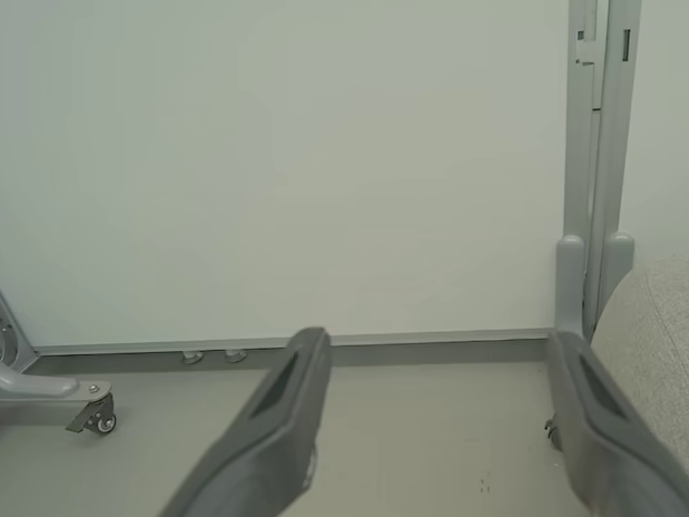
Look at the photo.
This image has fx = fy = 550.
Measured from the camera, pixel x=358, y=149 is seven hundred sixty-five millimetres away.
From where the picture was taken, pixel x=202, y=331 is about nine hundred sixty-eight millimetres away.
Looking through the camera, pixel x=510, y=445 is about seven hundred twenty-three millimetres away.
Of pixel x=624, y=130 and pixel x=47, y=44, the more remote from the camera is pixel x=47, y=44.
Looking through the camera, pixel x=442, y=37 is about six hundred seventy-nine millimetres away.
